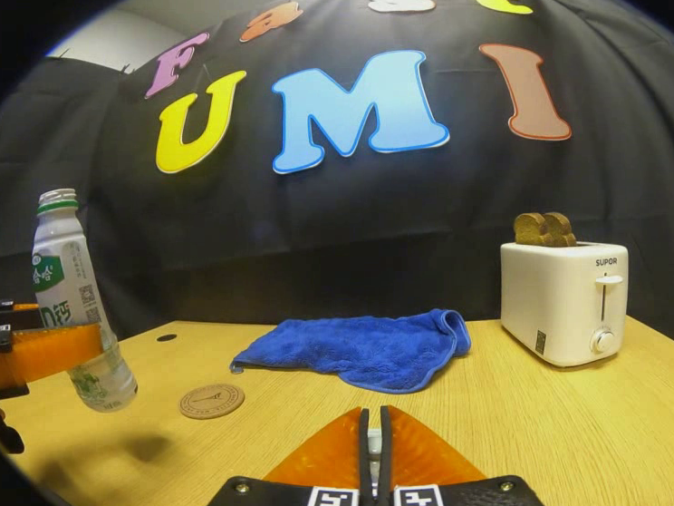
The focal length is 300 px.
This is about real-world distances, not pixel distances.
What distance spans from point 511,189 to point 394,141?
0.796 ft

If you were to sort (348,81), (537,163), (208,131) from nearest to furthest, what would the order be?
(537,163)
(348,81)
(208,131)

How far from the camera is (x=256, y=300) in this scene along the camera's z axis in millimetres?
630

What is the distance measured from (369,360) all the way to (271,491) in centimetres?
31.1

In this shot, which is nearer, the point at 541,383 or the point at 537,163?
the point at 541,383

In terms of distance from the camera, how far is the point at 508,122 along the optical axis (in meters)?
0.456

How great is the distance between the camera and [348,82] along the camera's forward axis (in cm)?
53.8

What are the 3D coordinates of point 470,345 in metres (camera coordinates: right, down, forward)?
(0.180, 0.140, 0.343)

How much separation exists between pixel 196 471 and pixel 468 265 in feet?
1.723

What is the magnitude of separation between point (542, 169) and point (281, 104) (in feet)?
1.882

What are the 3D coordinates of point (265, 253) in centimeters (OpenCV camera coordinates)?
(-15.3, -0.1, 60.9)

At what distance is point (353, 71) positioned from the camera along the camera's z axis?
536mm

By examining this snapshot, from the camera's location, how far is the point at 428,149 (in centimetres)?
49.9

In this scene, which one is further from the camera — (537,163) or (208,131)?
(208,131)

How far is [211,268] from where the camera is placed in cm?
66.6

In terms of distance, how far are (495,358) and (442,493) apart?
0.324 meters

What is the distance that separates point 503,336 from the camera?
0.381 metres

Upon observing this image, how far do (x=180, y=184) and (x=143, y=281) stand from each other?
37.1cm

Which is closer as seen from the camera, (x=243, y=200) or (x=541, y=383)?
(x=541, y=383)

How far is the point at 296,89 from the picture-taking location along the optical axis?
568mm

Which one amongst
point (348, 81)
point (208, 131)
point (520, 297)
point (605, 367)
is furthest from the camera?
point (208, 131)

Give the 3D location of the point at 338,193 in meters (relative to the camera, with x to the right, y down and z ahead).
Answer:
(0.001, -0.131, 0.551)

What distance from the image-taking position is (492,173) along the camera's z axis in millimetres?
470
